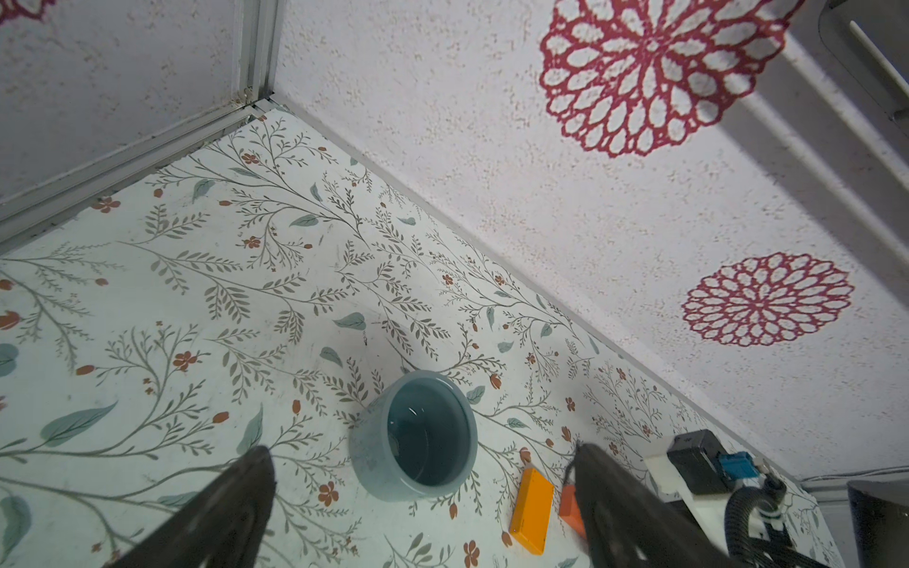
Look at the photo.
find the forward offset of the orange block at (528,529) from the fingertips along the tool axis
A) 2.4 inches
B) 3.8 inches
B)
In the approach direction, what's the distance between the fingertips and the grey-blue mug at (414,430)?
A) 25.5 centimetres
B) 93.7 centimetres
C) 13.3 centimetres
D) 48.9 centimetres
C)
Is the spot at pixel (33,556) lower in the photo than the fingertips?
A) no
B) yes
B)
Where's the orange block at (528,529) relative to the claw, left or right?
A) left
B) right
B)
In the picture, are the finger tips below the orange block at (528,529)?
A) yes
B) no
B)
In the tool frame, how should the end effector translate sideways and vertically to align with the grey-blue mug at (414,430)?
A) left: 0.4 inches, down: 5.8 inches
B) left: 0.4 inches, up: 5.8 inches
A)
